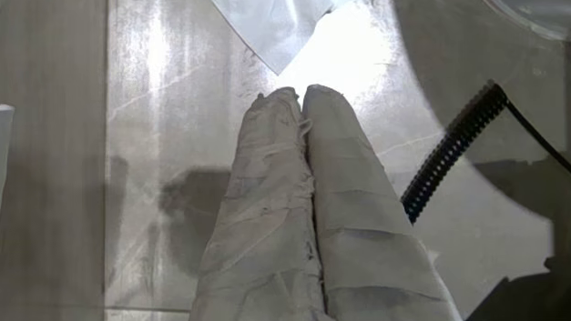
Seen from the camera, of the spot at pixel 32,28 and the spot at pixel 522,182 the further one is the spot at pixel 522,182.
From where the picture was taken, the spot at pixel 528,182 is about 61.6cm away.
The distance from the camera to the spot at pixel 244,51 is 59.5cm.
